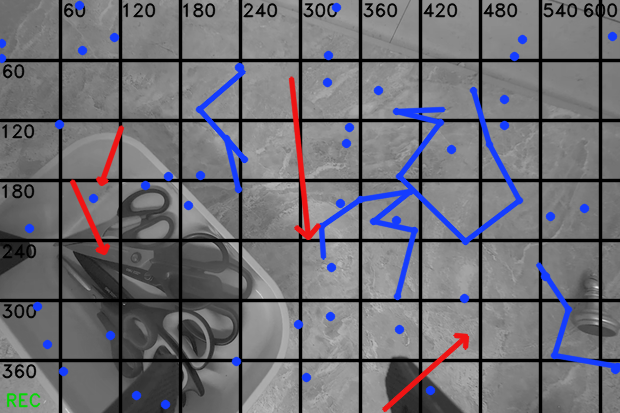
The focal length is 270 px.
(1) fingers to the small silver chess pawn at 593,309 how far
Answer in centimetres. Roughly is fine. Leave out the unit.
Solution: 35
